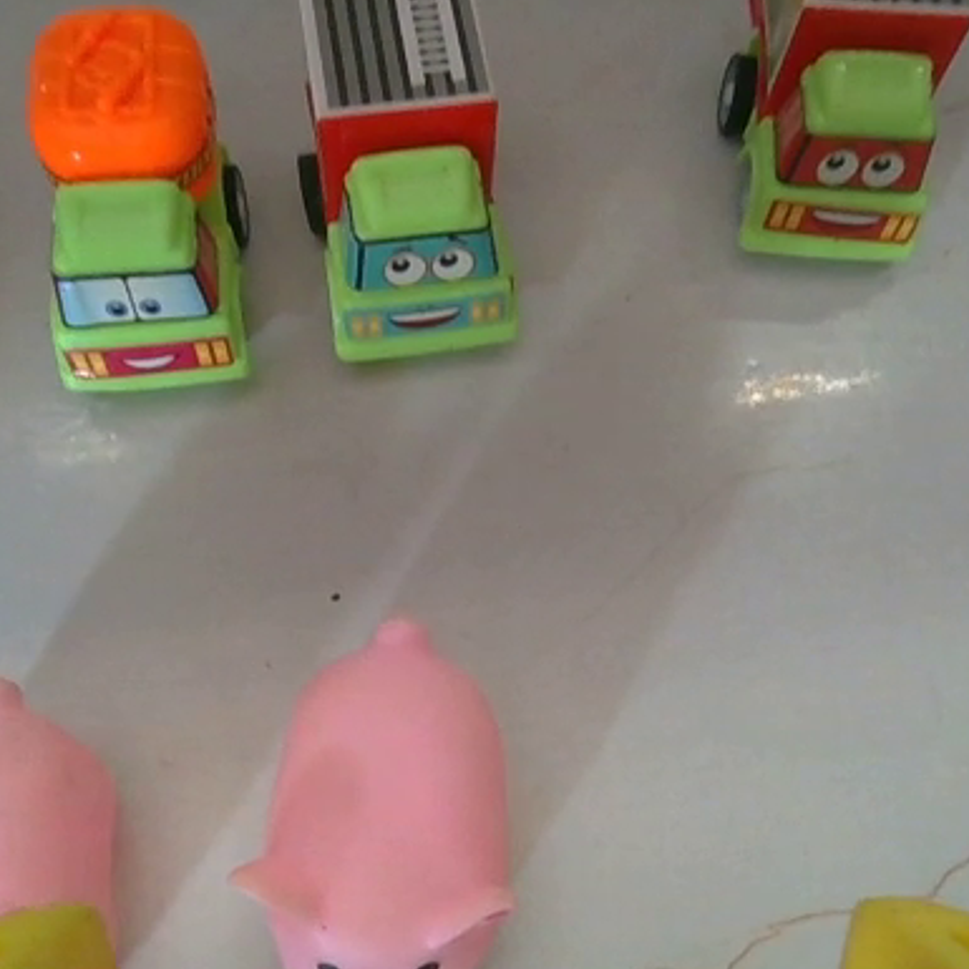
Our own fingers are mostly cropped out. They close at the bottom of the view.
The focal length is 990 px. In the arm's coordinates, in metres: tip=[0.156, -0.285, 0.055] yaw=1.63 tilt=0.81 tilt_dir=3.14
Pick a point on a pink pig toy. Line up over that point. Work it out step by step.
Pink pig toy: pixel (376, 879)
Spot straight below the gripper: (467, 952)
Error right in the image ≈ -0.010 m
Error up in the image ≈ 0.008 m
Image right, in the arm's axes = (cos(yaw), sin(yaw)) = (cos(1.63), sin(1.63)) = (-0.059, 0.998)
Image up, in the arm's axes = (-sin(yaw), cos(yaw)) = (-0.998, -0.059)
Move = error right × image right + error up × image up = -0.010 × (-0.059, 0.998) + 0.008 × (-0.998, -0.059) = (-0.007, -0.010) m
Target = tip + move = (0.156, -0.285) + (-0.007, -0.010) = (0.149, -0.295) m
Distance to move = √((-0.007)² + (-0.010)²) = 0.012 m
Lined up before moving (within 0.02 m)? 0.012 < 0.02, so yes
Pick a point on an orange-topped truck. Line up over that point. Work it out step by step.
Orange-topped truck: pixel (152, 217)
Spot straight below the gripper: (467, 952)
Error right in the image ≈ -0.043 m
Error up in the image ≈ 0.097 m
Image right, in the arm's axes = (cos(yaw), sin(yaw)) = (cos(1.63), sin(1.63)) = (-0.059, 0.998)
Image up, in the arm's axes = (-sin(yaw), cos(yaw)) = (-0.998, -0.059)
Move = error right × image right + error up × image up = -0.043 × (-0.059, 0.998) + 0.097 × (-0.998, -0.059) = (-0.094, -0.049) m
Target = tip + move = (0.156, -0.285) + (-0.094, -0.049) = (0.062, -0.334) m
Distance to move = √((-0.094)² + (-0.049)²) = 0.106 m
Lined up before moving (within 0.02 m)? 0.106 ≥ 0.02, so no
